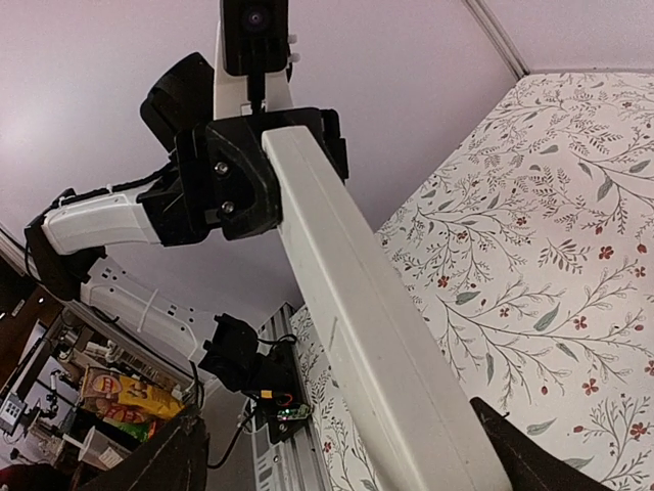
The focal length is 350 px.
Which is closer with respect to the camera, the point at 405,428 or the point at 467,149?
the point at 405,428

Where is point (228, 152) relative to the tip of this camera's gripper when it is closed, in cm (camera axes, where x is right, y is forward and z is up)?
(-4.8, 6.3, 9.5)

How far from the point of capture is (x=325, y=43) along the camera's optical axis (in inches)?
21.80

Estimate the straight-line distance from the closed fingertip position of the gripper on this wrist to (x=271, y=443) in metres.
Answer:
0.426

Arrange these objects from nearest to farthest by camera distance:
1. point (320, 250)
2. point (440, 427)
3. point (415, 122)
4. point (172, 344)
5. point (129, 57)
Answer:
point (440, 427), point (320, 250), point (172, 344), point (129, 57), point (415, 122)

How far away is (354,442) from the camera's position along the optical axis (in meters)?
0.333

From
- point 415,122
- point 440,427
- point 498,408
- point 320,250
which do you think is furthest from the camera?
point 415,122

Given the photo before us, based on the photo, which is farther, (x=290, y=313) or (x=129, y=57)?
(x=290, y=313)

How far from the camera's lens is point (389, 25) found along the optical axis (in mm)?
564

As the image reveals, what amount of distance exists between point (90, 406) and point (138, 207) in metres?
0.636

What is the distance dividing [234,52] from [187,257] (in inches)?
21.06

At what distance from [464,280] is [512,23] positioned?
55.2cm

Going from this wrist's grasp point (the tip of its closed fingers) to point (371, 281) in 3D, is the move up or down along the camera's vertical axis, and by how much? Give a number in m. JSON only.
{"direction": "up", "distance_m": 0.042}

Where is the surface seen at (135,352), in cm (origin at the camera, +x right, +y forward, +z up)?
(-43.1, 67.2, -24.2)

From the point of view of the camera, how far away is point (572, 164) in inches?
14.49

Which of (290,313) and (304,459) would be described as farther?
(290,313)

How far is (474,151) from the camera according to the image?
563 mm

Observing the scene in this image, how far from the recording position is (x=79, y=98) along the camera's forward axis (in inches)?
18.89

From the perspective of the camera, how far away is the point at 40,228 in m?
0.321

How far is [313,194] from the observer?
113 millimetres

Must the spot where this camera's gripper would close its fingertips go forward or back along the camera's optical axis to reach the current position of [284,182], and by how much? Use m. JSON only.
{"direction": "forward", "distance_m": 0.025}

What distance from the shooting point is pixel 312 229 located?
0.337 ft

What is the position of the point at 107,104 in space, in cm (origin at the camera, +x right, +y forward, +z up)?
(-39.1, 49.9, 24.6)

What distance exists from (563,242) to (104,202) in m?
0.484

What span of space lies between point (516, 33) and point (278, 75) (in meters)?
0.649

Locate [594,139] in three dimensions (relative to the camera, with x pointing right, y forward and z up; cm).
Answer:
(35.4, 35.8, 13.9)

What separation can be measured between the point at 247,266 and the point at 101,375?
43.7 centimetres
